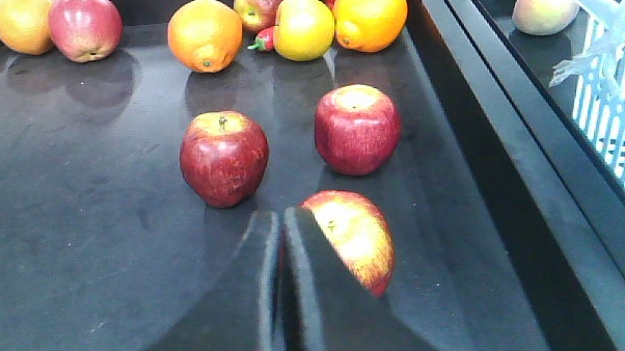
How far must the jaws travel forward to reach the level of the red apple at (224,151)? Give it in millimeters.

275 mm

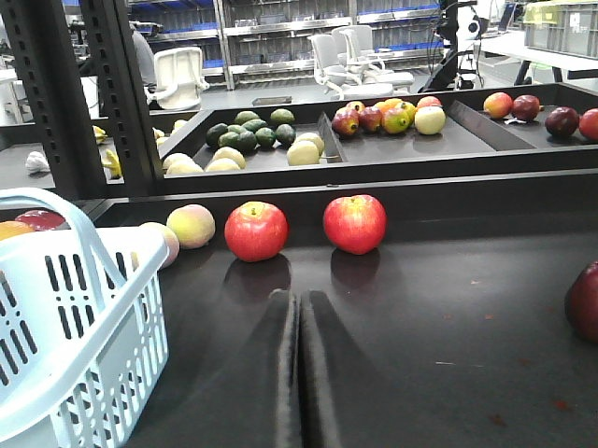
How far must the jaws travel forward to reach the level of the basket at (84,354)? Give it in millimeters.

166 mm

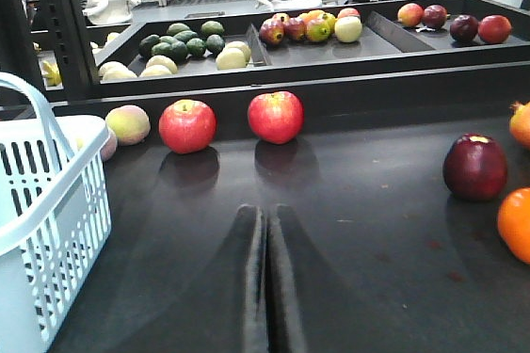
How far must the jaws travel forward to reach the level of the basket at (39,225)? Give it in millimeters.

235 mm

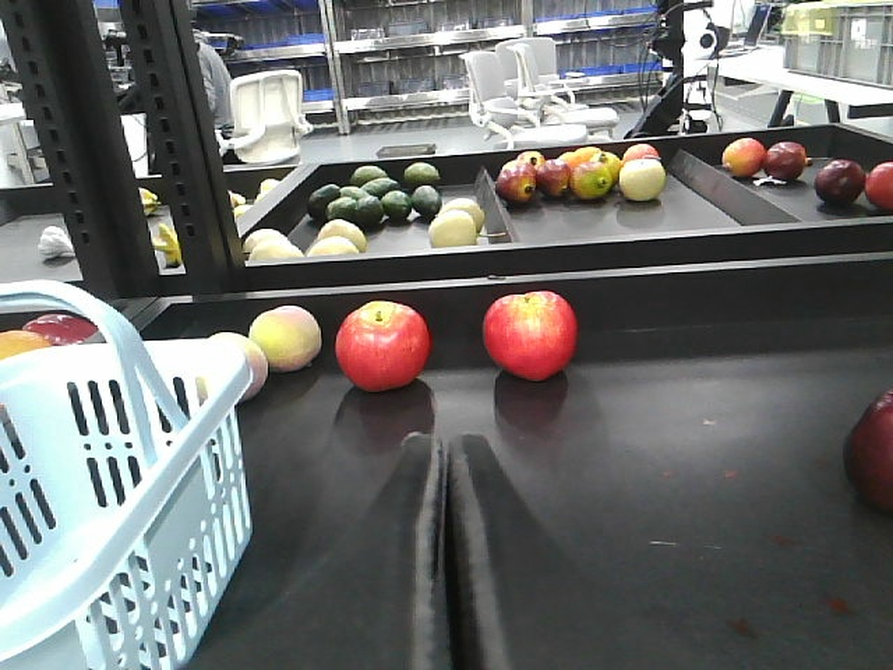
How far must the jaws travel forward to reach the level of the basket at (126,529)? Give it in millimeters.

165 mm

